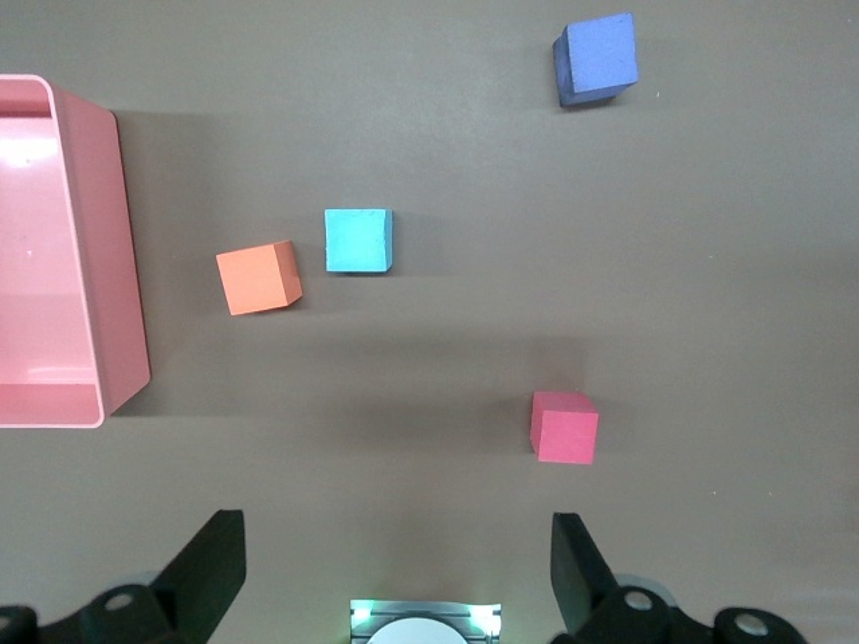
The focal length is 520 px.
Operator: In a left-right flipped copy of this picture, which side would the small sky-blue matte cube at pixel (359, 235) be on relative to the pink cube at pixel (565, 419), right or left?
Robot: right
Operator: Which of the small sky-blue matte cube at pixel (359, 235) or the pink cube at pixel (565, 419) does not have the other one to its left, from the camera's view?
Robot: the small sky-blue matte cube
